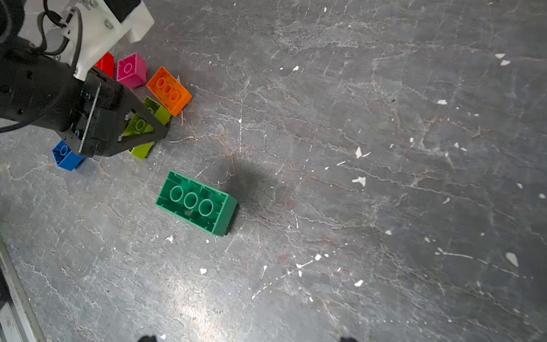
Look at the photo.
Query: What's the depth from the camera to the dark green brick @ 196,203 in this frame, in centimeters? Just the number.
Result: 22.3
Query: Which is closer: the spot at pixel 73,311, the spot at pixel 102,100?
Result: spot at pixel 102,100
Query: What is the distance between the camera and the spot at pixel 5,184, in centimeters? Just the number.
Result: 39.3
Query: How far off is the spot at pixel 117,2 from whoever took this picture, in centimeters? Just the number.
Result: 22.9
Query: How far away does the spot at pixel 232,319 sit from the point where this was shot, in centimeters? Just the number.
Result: 23.5
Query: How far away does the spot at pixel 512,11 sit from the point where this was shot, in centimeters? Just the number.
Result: 25.5
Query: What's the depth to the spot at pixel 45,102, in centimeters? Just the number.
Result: 21.2
